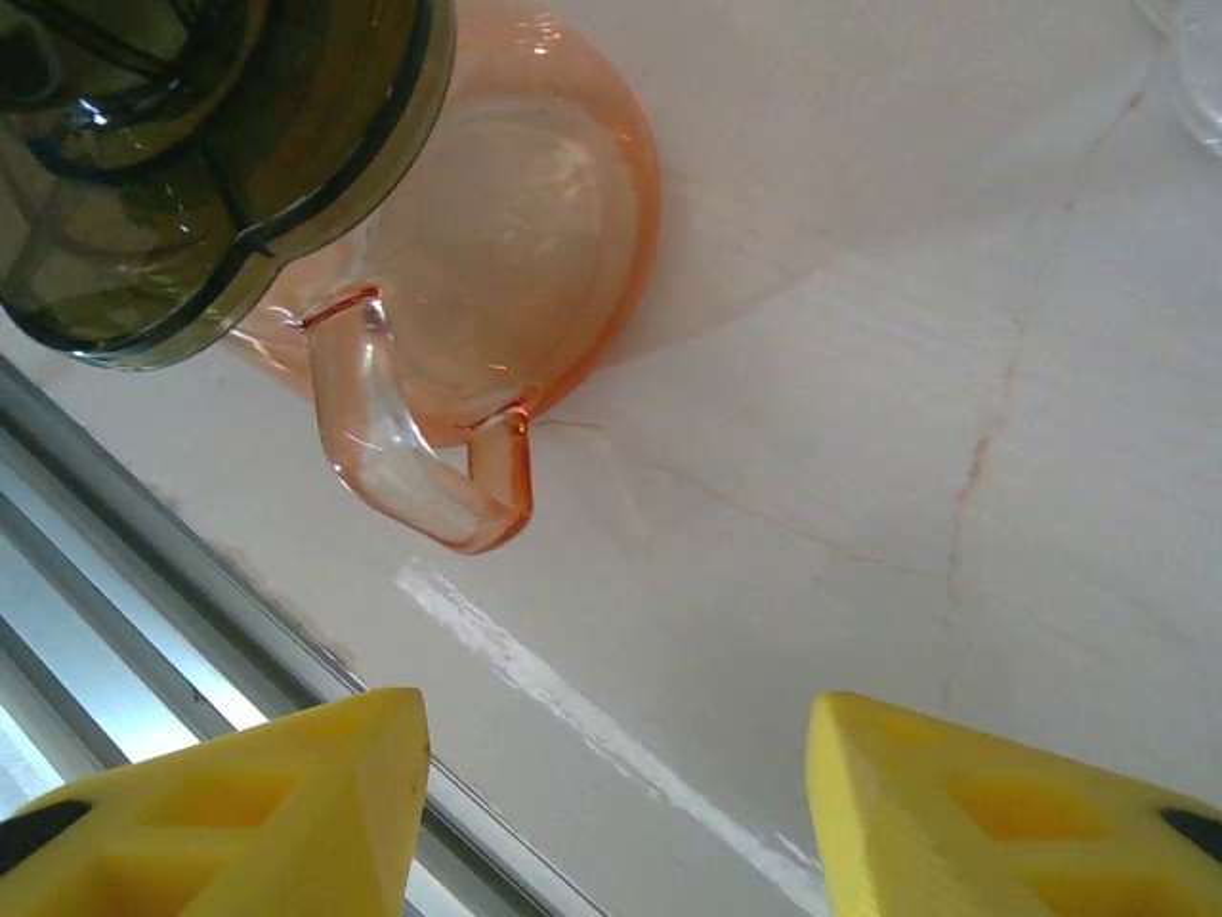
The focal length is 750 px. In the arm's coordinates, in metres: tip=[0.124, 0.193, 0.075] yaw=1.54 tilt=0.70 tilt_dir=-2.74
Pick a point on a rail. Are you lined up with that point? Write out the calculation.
Rail: pixel (115, 554)
Going straight down, the gripper lands at: (721, 669)
Offset right in the picture ≈ -0.181 m
Offset up in the picture ≈ 0.024 m
Picture right, in the arm's axes = (cos(yaw), sin(yaw)) = (cos(1.54), sin(1.54)) = (0.031, 1.000)
Picture up, in the arm's axes = (-sin(yaw), cos(yaw)) = (-1.000, 0.031)
Move = offset right × picture right + offset up × picture up = -0.181 × (0.031, 1.000) + 0.024 × (-1.000, 0.031) = (-0.030, -0.180) m
Target = tip + move = (0.124, 0.193) + (-0.030, -0.180) = (0.094, 0.013) m
Distance to move = √((-0.030)² + (-0.180)²) = 0.182 m
Lined up (within 0.02 m)? 0.182 ≥ 0.02, so no
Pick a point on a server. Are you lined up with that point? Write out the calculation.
Server: pixel (506, 230)
Going straight down, the gripper lands at: (721, 669)
Offset right in the picture ≈ -0.051 m
Offset up in the picture ≈ 0.103 m
Picture right, in the arm's axes = (cos(yaw), sin(yaw)) = (cos(1.54), sin(1.54)) = (0.031, 1.000)
Picture up, in the arm's axes = (-sin(yaw), cos(yaw)) = (-1.000, 0.031)
Move = offset right × picture right + offset up × picture up = -0.051 × (0.031, 1.000) + 0.103 × (-1.000, 0.031) = (-0.105, -0.048) m
Target = tip + move = (0.124, 0.193) + (-0.105, -0.048) = (0.019, 0.145) m
Distance to move = √((-0.105)² + (-0.048)²) = 0.115 m
Lined up (within 0.02 m)? 0.115 ≥ 0.02, so no
